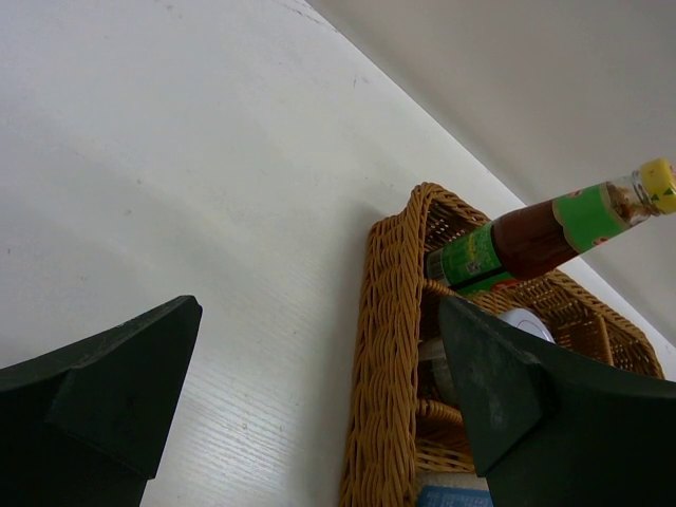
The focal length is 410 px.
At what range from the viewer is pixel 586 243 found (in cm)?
26.7

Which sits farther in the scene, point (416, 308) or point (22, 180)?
point (416, 308)

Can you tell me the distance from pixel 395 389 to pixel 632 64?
18.44 inches

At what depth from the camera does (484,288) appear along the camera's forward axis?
0.32 meters

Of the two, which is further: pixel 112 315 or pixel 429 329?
pixel 429 329

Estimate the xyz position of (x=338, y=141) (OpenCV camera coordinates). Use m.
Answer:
(0.008, -0.114, 0.395)

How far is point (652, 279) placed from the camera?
662mm

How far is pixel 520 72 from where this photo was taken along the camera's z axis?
492 mm

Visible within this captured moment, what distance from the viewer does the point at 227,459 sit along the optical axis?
0.729 ft

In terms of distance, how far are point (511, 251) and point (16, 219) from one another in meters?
0.30

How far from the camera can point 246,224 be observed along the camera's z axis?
29.4cm

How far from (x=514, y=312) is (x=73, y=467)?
24.2 centimetres

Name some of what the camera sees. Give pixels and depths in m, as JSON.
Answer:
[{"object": "tray", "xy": [396, 349], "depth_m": 0.257}]

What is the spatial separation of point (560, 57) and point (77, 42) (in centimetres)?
48.3

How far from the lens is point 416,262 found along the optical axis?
287 mm

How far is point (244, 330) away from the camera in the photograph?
259 millimetres

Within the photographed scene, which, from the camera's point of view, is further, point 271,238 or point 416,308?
point 271,238

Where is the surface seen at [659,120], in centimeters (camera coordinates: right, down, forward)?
(39.3, -16.5, 48.6)
